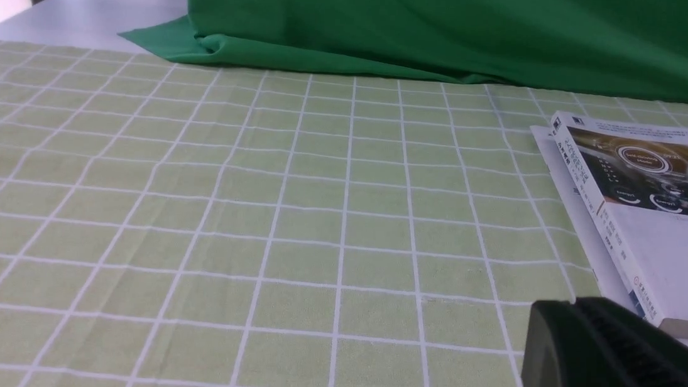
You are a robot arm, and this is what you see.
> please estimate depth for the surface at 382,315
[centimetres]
34.1 cm.
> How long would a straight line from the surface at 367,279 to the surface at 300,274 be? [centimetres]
4.4 cm.
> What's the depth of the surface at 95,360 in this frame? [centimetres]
30.5 cm.
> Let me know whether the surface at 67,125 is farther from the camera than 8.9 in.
Yes.
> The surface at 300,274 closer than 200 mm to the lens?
No.
